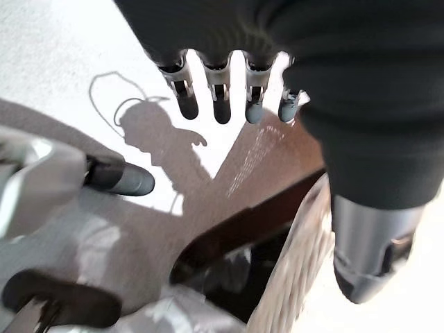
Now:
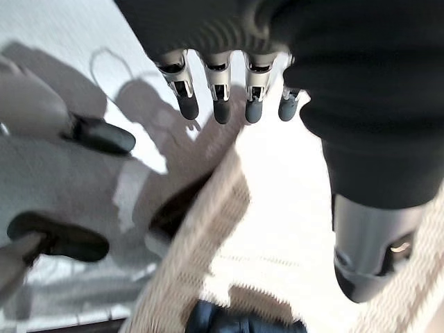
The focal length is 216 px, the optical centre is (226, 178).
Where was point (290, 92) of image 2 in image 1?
on the gripper
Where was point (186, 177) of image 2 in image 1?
[210, 217]
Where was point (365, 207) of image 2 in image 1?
on the gripper
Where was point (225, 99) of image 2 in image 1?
on the gripper
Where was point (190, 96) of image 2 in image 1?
on the gripper
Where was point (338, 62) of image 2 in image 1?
on the gripper
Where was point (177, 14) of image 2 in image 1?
on the gripper
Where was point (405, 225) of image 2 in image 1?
on the gripper
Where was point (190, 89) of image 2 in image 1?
on the gripper
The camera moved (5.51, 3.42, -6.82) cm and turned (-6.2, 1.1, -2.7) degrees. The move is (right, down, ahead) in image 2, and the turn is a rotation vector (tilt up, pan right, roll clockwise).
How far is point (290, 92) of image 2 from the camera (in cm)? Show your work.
Match in image 1: it moves with the camera, so can't triangulate
Estimated depth ≈ 14.1 cm
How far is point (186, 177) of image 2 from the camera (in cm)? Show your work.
Match in image 1: (210, 217)
Lens distortion: small
Corrected for the turn = (210, 217) rotated by (6.2, -1.1, 2.7) degrees = (205, 192)
Shift in x = 205 - 186 = 19 px
Pixels from centre = 205 - 226 = -21 px
Depth = (focal length · move right - pixels from centre · move ahead) / shift = (216 · 5.51 - (-21) · (-6.82)) / 19 = (1190.16 - 143.22) / 19 = 1046.94 / 19 = 55.1 cm
